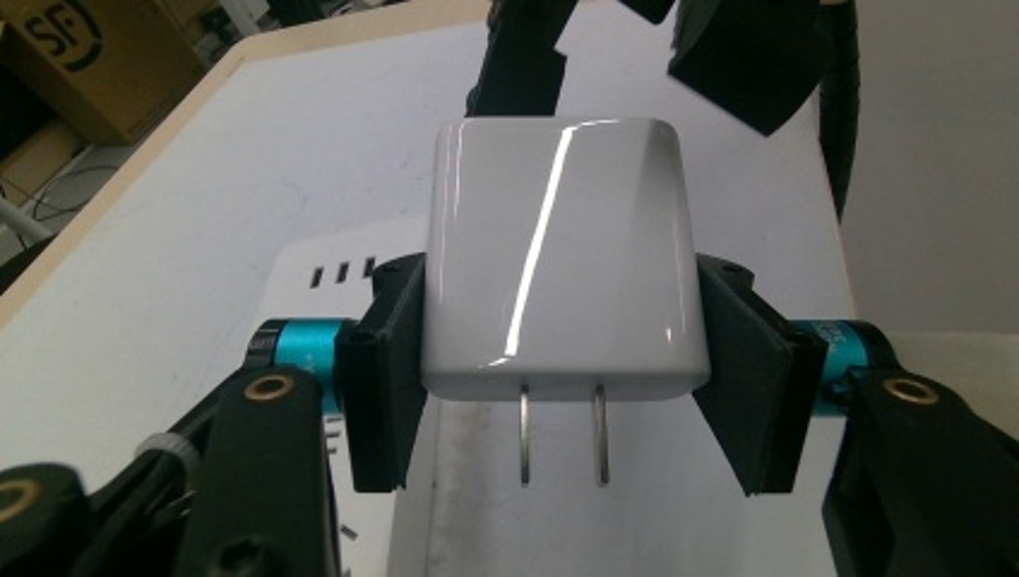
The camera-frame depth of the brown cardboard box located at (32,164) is 222.3 centimeters.
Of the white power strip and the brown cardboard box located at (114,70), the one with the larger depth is the brown cardboard box.
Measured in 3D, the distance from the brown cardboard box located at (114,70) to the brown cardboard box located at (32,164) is 53.4 centimeters.
